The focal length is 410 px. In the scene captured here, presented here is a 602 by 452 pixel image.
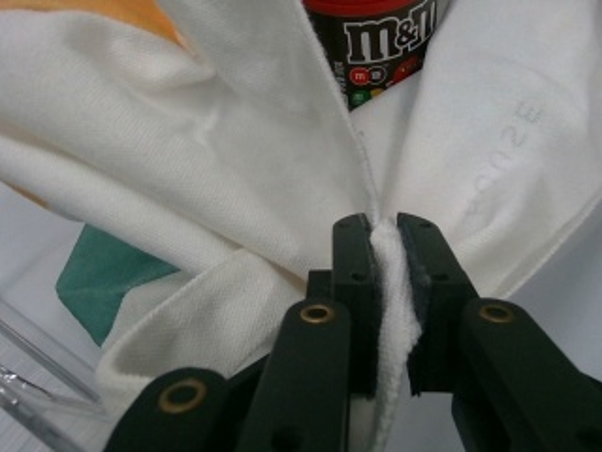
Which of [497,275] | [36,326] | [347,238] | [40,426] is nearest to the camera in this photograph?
[347,238]

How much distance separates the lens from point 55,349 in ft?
0.549

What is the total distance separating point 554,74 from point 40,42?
0.169m

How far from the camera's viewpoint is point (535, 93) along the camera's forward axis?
14.3 cm

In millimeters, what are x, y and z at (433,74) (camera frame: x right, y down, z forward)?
(52, -60, 156)

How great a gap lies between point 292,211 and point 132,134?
0.043 meters

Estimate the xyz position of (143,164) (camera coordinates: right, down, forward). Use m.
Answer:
(-0.037, -0.014, 0.100)

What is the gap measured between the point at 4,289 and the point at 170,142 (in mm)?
136

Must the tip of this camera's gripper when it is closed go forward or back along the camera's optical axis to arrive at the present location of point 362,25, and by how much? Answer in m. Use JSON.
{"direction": "forward", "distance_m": 0.045}

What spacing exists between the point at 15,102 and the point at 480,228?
128 millimetres

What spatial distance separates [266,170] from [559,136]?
10.3cm

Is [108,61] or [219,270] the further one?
[108,61]

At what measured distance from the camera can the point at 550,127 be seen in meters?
0.135

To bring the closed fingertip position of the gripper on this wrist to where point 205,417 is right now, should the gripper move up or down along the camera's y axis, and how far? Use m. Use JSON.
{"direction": "down", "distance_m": 0.017}

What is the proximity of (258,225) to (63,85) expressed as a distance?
5.8 cm

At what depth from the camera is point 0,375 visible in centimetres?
16.6

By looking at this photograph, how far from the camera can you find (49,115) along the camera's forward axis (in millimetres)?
101

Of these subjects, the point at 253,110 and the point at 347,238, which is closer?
the point at 347,238

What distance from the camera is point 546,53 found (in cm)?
15.5

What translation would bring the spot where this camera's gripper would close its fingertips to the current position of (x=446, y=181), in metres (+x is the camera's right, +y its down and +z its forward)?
(0.029, -0.022, 0.023)

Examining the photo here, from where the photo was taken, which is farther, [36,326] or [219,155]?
[36,326]

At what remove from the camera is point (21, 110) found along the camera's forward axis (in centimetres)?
10.2

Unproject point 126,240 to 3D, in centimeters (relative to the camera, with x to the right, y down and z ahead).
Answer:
(-4.2, 0.3, 10.4)

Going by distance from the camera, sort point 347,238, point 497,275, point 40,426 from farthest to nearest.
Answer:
point 40,426
point 497,275
point 347,238

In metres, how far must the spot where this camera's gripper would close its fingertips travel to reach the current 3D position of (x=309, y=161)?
0.031

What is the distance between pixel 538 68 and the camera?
5.96 inches

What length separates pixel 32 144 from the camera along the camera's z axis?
0.105 m
